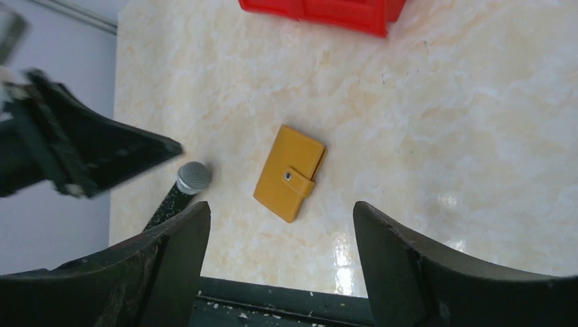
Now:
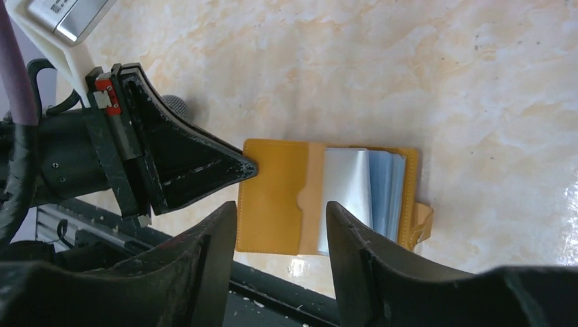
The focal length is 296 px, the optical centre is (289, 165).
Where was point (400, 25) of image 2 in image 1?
[335, 79]
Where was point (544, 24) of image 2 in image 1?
[417, 59]
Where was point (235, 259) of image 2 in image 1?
[253, 281]
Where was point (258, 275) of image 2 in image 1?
[275, 294]
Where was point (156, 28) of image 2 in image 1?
[180, 119]
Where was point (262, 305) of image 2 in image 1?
[279, 317]
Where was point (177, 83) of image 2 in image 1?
[198, 153]
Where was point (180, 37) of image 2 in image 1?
[197, 120]
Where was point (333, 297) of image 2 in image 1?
[330, 292]
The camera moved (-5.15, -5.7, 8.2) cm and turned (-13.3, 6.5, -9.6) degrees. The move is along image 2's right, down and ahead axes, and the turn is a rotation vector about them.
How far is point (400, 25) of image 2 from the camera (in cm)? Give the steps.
Match in image 1: (335, 79)
Lens distortion: small
Corrected for the turn = (335, 79) rotated by (13.3, -6.5, 9.6) degrees = (325, 7)
Parallax in x = 325 - 400 = -75 px
Pixels from centre = 325 - 289 = 36 px
Depth = (focal length * move right - pixels from centre * move ahead) / parallax = (296 * (-5.15) - 36 * 8.2) / (-75) = (-1524.4 - 295.2) / (-75) = -1819.6 / (-75) = 24.3 cm
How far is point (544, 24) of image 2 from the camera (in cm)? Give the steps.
Match in image 1: (417, 59)
Lens distortion: small
Corrected for the turn = (417, 59) rotated by (13.3, -6.5, 9.6) degrees = (413, 3)
Parallax in x = 413 - 544 = -131 px
Pixels from centre = 413 - 289 = 124 px
Depth = (focal length * move right - pixels from centre * move ahead) / parallax = (296 * (-5.15) - 124 * 8.2) / (-131) = (-1524.4 - 1016.8) / (-131) = -2541.2 / (-131) = 19.4 cm
